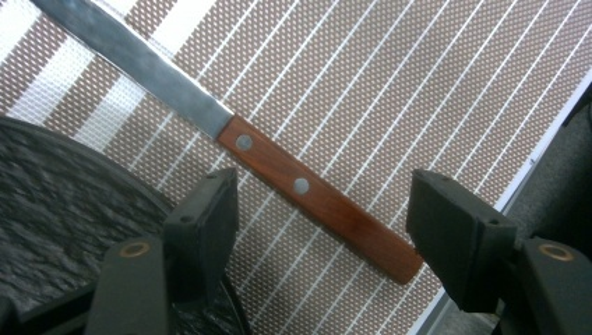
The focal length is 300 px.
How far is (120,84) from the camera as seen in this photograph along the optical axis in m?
0.12

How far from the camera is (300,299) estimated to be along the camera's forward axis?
0.13 meters

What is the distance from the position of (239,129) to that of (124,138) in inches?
1.79

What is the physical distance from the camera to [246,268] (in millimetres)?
127

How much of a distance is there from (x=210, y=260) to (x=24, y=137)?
76mm

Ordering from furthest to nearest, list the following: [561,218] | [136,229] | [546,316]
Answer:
[561,218], [136,229], [546,316]

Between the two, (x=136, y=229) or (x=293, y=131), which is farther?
(x=293, y=131)

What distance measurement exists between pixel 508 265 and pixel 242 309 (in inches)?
3.13

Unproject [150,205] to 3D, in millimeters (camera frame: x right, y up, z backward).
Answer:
(-48, -13, -99)

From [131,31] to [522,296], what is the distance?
143 mm

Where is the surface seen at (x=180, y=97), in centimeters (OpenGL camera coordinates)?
(-4.5, 2.8, -11.9)

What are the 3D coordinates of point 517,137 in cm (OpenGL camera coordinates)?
(10.5, 1.4, -14.2)

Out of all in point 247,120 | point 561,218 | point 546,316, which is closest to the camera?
point 546,316

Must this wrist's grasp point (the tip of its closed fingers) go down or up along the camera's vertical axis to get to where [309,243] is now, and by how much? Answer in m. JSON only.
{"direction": "down", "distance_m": 0.026}

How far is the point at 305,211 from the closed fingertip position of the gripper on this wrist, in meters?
0.02

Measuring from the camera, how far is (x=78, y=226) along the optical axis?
0.344 ft

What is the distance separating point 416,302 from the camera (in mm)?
138

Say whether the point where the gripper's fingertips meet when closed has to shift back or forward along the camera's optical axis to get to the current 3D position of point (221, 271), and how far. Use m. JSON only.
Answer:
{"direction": "back", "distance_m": 0.033}

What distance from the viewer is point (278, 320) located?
0.13 metres

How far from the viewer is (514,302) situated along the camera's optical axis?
60 millimetres

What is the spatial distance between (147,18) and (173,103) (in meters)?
0.03

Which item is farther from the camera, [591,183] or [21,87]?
[591,183]

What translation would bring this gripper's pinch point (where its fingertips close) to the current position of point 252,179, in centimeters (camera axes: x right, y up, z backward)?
(-2.7, 0.2, -1.3)

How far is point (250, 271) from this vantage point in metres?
0.13

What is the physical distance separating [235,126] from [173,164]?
0.03 m

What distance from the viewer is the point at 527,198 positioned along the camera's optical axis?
5.69 inches

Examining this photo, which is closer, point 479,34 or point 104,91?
point 104,91
